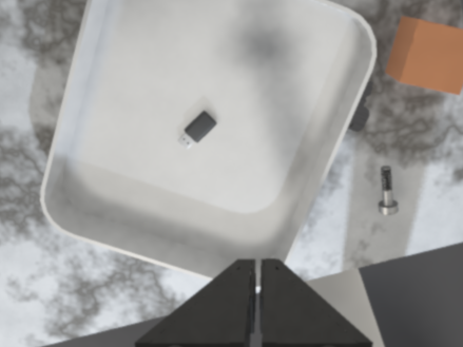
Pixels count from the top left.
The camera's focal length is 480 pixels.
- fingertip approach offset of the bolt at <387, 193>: 29 cm.
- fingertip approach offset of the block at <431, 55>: 25 cm.
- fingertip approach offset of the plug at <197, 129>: 29 cm.
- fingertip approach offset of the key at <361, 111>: 30 cm.
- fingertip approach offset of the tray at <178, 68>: 30 cm.
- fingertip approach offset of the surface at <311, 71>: 30 cm.
